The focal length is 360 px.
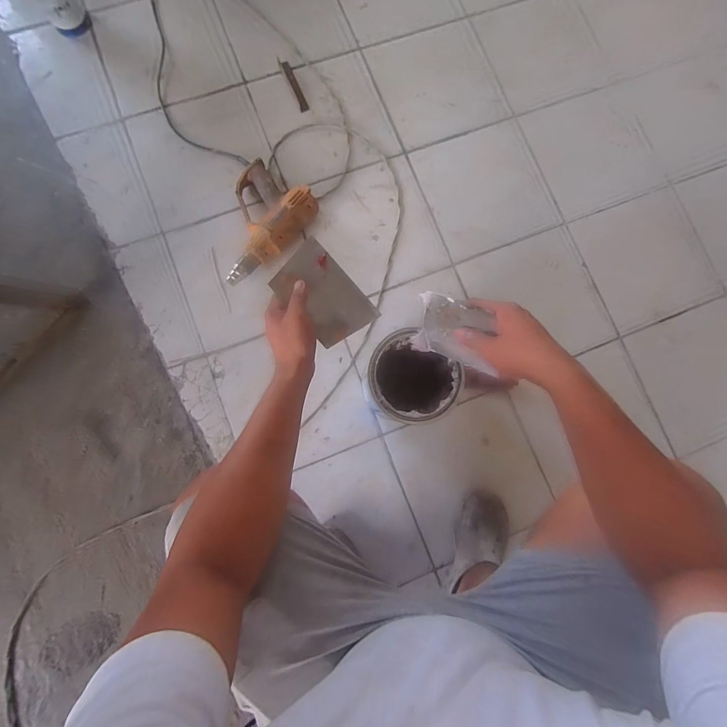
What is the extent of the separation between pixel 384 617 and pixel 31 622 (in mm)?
793

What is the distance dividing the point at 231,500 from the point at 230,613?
9.7 cm

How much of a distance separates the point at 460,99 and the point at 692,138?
0.617 metres

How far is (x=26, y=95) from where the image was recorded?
2.937ft

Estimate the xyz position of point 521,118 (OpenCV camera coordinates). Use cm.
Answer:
(40.7, -62.8, 93.6)

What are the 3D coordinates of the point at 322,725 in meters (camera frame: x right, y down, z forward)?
(-0.027, 0.237, 0.239)

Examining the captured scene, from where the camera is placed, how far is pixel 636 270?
0.908m

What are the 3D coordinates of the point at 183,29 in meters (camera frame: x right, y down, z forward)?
(-0.463, -0.858, 0.937)

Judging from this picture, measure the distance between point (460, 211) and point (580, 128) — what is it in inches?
16.22

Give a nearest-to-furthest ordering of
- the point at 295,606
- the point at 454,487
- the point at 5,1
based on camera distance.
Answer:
the point at 295,606
the point at 454,487
the point at 5,1

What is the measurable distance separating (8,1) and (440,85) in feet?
3.691

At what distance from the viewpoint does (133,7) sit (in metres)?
0.933

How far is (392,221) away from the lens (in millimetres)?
869

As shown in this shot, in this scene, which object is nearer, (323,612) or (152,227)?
(323,612)

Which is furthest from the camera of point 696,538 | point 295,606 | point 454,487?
point 454,487

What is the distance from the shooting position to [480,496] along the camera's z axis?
767mm

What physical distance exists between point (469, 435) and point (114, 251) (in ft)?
3.072

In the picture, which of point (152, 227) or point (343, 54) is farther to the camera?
point (343, 54)

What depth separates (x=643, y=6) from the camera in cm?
103.5

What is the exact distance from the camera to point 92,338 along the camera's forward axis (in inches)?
31.40

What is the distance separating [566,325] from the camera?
0.859 meters

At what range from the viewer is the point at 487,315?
1.390 feet

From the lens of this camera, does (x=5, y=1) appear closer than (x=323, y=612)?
No
